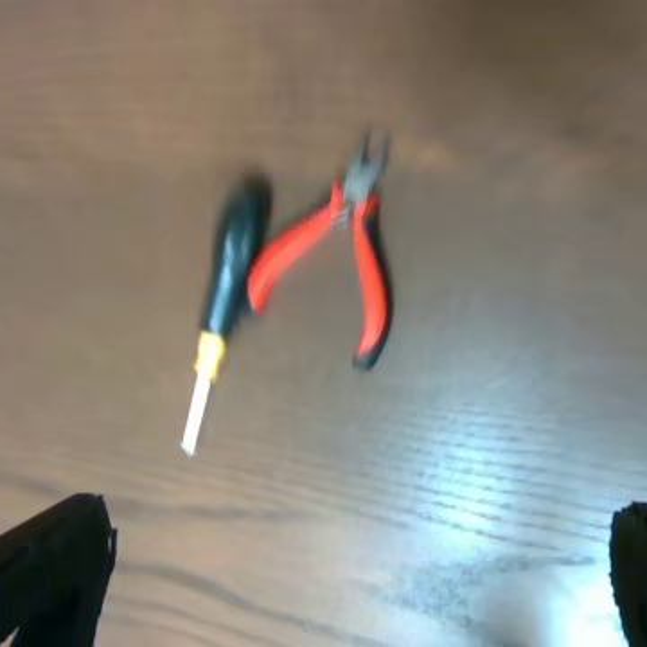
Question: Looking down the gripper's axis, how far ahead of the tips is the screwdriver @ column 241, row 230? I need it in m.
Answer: ~0.202m.

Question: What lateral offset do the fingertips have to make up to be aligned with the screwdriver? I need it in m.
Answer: 0.059m left.

